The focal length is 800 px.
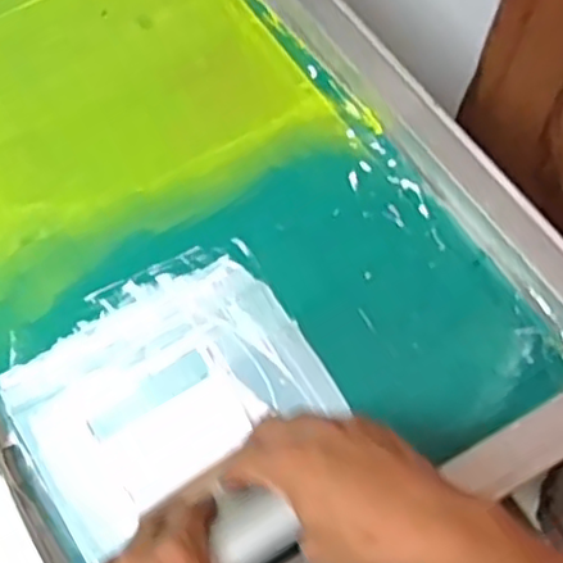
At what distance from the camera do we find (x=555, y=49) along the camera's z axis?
84.4cm

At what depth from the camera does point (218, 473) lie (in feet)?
1.58

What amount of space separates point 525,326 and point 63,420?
344mm

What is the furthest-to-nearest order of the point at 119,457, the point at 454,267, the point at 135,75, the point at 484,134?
the point at 484,134 → the point at 135,75 → the point at 454,267 → the point at 119,457

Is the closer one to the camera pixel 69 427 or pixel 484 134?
pixel 69 427

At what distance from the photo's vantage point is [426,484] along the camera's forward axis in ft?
1.30

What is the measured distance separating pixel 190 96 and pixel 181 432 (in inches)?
11.84

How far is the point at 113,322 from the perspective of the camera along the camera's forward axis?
591 millimetres

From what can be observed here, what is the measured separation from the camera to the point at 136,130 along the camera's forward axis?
67.4 centimetres

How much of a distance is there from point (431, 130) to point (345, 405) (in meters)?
0.24

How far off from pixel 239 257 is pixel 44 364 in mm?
172

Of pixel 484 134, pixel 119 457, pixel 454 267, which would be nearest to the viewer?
pixel 119 457

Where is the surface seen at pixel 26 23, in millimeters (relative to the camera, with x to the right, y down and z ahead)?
(-233, -233, 721)

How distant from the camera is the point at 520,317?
61.4 centimetres

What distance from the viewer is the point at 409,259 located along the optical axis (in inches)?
24.79

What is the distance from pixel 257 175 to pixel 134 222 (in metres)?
0.11

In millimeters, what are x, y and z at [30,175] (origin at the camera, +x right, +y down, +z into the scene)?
(-209, -88, 648)

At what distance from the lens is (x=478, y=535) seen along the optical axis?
378 millimetres

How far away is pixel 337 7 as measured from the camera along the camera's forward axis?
0.71 meters

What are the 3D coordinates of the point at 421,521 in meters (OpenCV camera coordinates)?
(0.065, 0.115, 0.381)

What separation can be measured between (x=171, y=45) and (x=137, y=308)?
261 millimetres

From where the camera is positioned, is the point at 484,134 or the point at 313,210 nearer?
the point at 313,210

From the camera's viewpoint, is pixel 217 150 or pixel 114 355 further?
pixel 217 150
